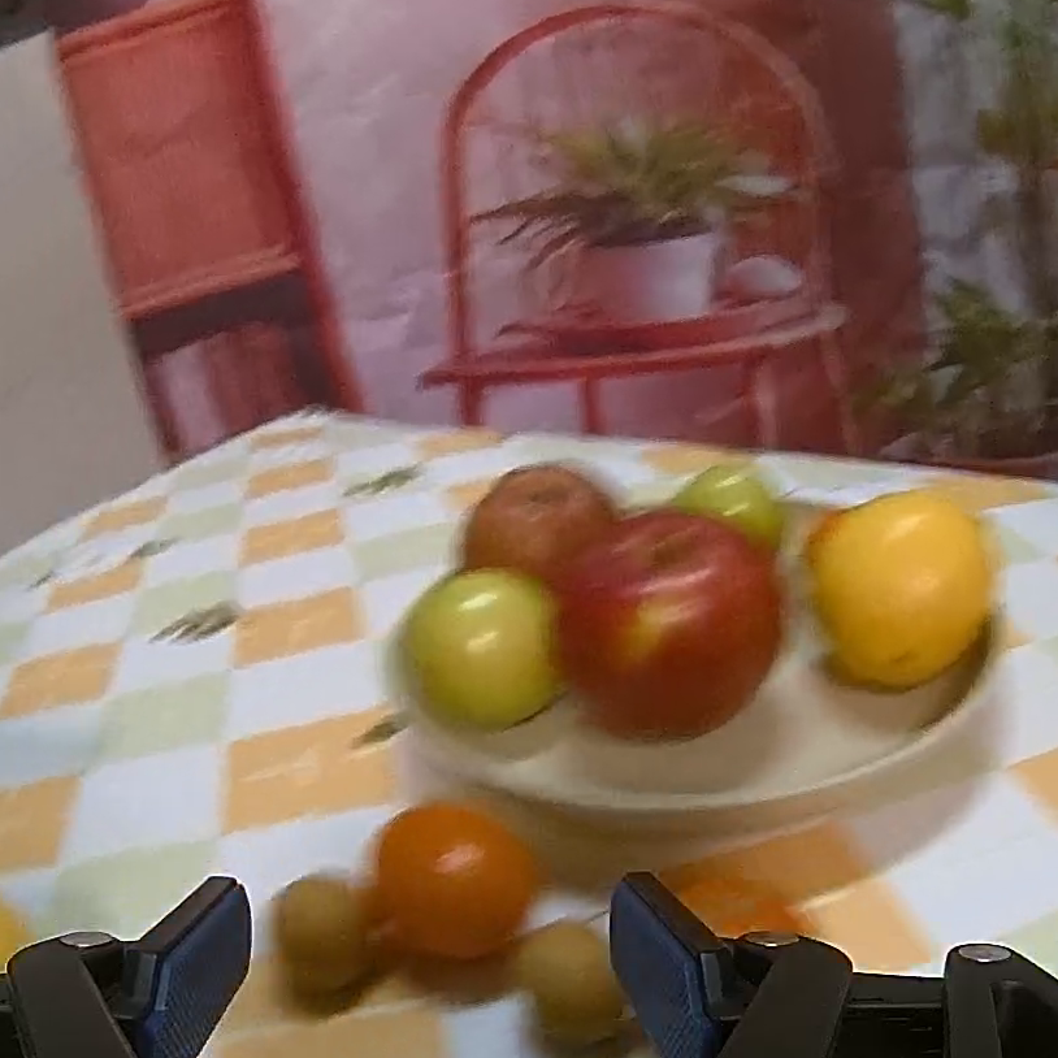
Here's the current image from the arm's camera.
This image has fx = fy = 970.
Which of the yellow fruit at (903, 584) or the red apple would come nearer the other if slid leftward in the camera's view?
The yellow fruit.
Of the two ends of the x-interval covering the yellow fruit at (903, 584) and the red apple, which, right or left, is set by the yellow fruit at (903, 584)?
Right.
